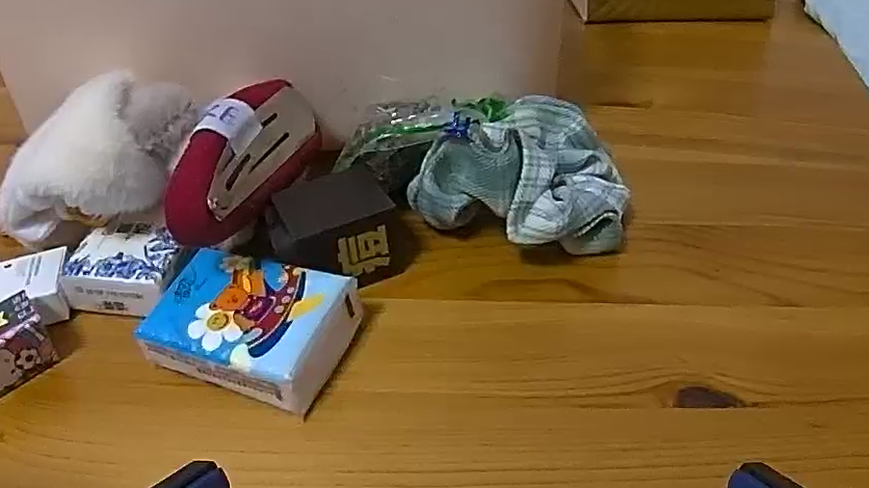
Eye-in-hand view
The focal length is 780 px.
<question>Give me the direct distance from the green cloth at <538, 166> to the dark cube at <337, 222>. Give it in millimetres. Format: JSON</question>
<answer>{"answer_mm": 76}</answer>
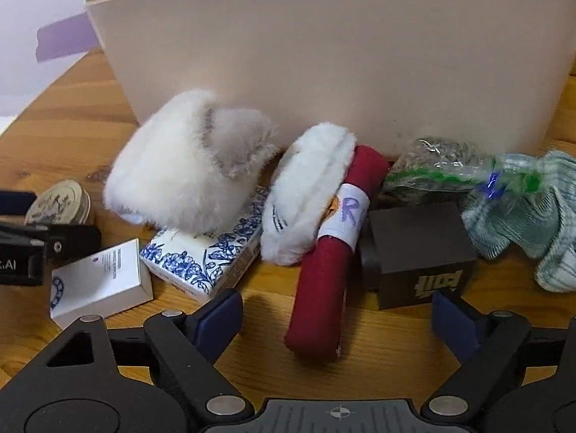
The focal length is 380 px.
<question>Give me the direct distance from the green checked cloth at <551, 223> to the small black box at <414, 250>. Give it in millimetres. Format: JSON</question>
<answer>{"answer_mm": 62}</answer>
